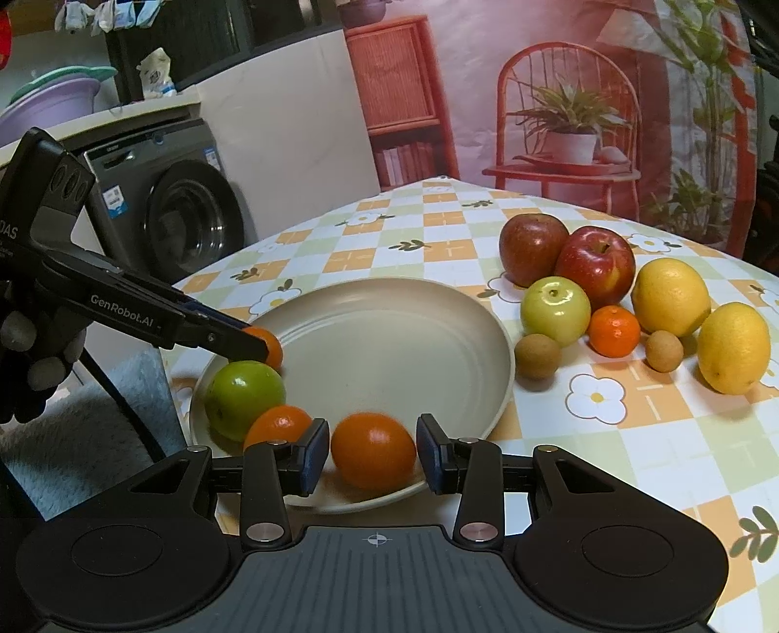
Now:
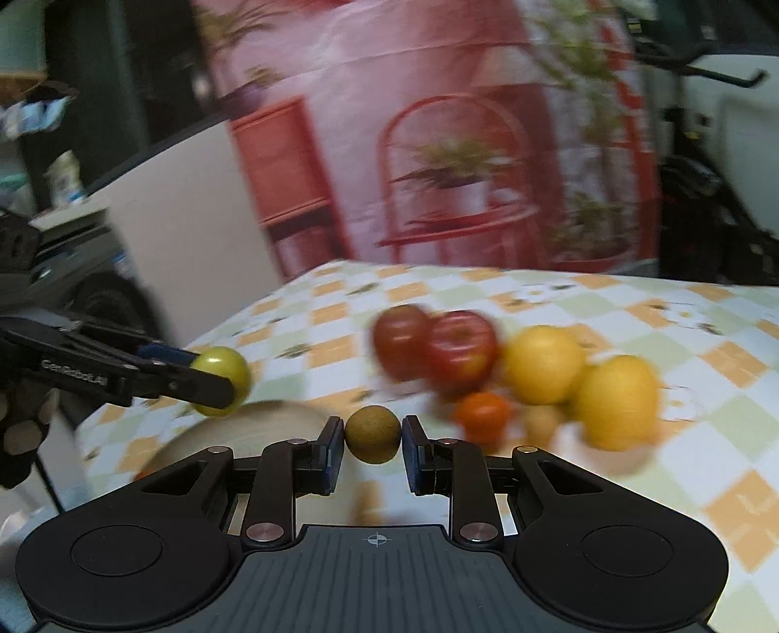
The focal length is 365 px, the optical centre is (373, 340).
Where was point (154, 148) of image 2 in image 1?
[256, 50]
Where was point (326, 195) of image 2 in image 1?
[438, 114]
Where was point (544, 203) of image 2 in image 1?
[647, 172]
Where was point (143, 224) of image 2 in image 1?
[237, 120]
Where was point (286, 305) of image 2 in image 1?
[394, 205]
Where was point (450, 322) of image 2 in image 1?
[590, 235]
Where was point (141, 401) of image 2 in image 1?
[230, 276]
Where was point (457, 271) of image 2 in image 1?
[571, 207]
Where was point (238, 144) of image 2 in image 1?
[353, 51]
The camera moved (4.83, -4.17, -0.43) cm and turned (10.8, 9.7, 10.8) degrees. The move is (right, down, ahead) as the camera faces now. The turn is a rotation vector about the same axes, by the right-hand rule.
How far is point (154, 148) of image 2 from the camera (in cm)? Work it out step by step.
In image 1: (256, 50)
Lens distortion: too large to triangulate
Estimated depth ≈ 106.4 cm
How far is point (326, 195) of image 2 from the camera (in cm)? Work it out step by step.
In image 1: (438, 114)
Lens distortion: too large to triangulate
Estimated depth ≈ 84.6 cm
